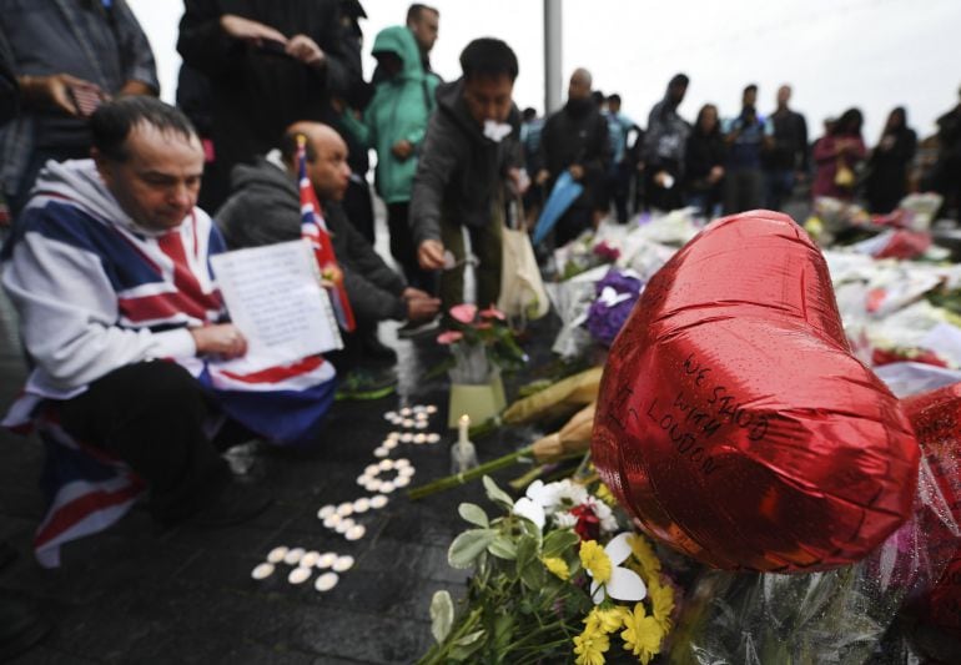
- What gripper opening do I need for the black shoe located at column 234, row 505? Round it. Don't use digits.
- Twelve centimetres.
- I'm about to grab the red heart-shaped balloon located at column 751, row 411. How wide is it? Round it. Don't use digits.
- Thirty-five centimetres.
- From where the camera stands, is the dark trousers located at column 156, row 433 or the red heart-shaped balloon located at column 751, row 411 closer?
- The red heart-shaped balloon.
